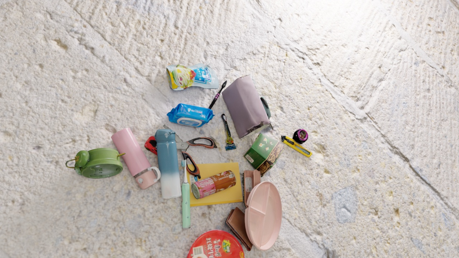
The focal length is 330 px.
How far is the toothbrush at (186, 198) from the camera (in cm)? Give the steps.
Edges: (185, 159), (186, 228)
True span parallel to the image plane: about 22.6 cm
Span in pixels = sqrt((186 - 185)^2 + (228 - 159)^2) = 69 px
Distance = focal length * true span / span in pixels = 330 * 22.6 / 69 = 108.1 cm
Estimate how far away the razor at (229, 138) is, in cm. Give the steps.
Edges: (224, 114), (229, 150)
True span parallel to the image plane: about 13.6 cm
Span in pixels = sqrt((229 - 224)^2 + (150 - 114)^2) = 36 px
Distance = focal length * true span / span in pixels = 330 * 13.6 / 36 = 124.7 cm
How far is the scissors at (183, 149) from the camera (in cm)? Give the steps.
Edges: (198, 137), (198, 178)
True span parallel to the image plane: about 14.2 cm
Span in pixels = 178 - 137 = 41 px
Distance = focal length * true span / span in pixels = 330 * 14.2 / 41 = 114.3 cm
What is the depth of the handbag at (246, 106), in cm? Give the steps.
Edges: (236, 78), (256, 129)
True span parallel to the image plane: about 20.2 cm
Span in pixels = sqrt((256 - 236)^2 + (129 - 78)^2) = 55 px
Distance = focal length * true span / span in pixels = 330 * 20.2 / 55 = 121.2 cm
